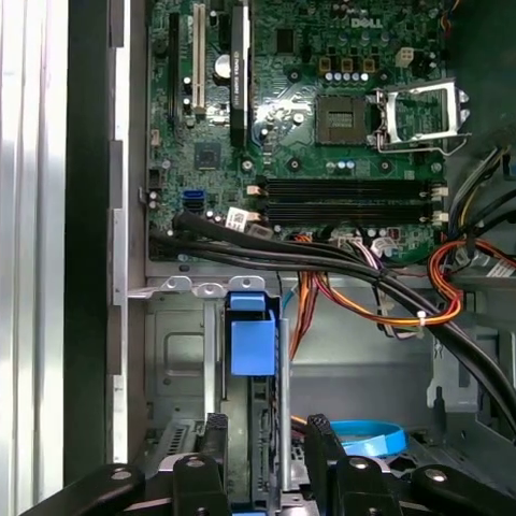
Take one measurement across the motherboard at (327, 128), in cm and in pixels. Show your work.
Physical size ≈ 23.8 cm
Edge pixels: (149, 124), (439, 131)
Size in the image = √((439 − 149)² + (131 − 124)²) = 290 px
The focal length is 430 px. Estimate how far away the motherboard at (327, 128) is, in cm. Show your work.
Distance = focal length × physical size / size in the image = 430 × 23.8 / 290 = 35.3 cm
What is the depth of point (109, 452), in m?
0.19
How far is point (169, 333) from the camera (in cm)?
35.8
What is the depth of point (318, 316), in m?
0.36
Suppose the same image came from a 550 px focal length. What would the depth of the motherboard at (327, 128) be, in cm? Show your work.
Distance = focal length × physical size / size in the image = 550 × 23.8 / 290 = 45.1 cm
